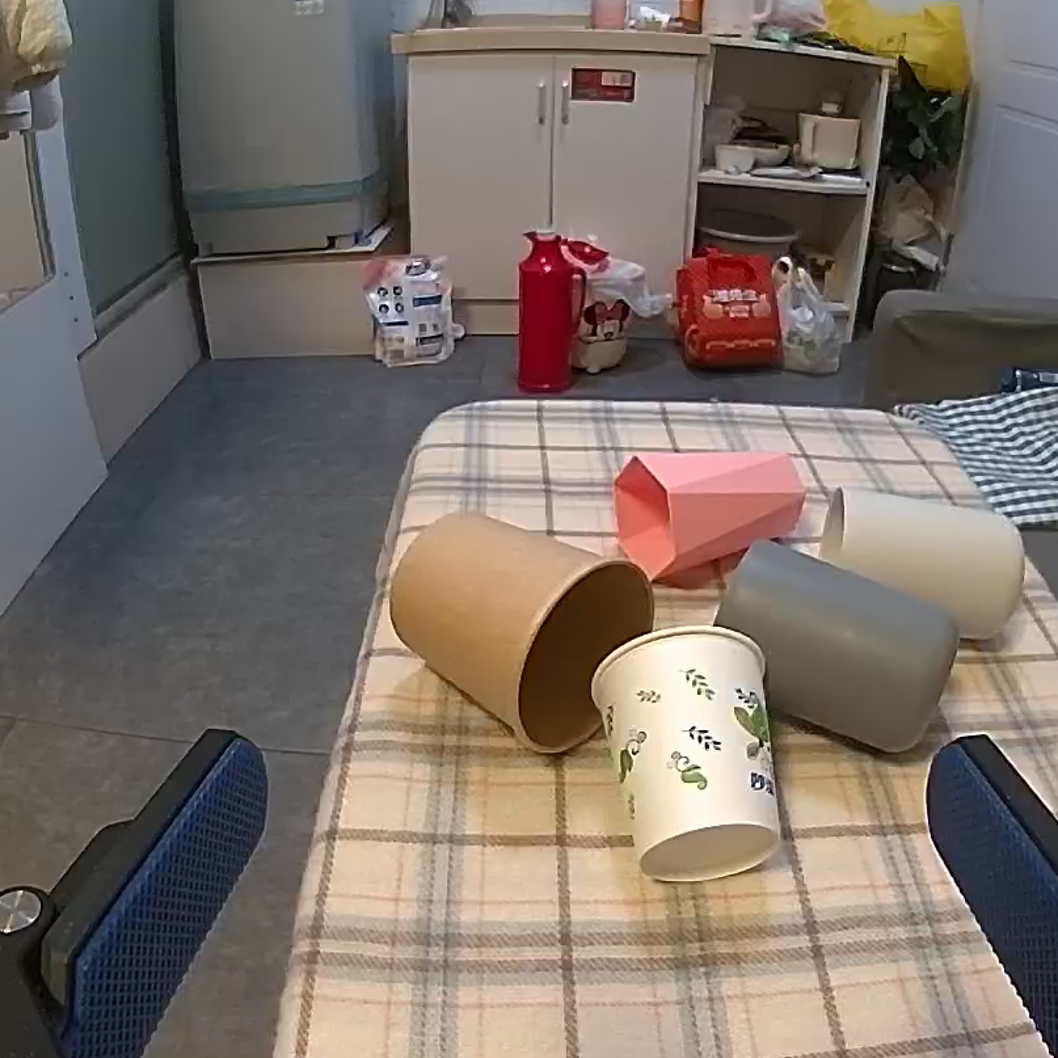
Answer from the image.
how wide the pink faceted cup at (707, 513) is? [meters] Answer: Somewhere near 0.07 m.
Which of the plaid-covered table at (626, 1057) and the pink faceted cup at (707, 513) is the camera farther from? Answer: It's the pink faceted cup.
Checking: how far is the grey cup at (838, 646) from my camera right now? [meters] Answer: It's about 0.33 m away.
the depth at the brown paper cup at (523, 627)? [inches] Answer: It's 12 in away.
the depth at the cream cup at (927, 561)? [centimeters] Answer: About 38 cm from the camera.
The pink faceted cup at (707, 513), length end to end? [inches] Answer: close to 4 in
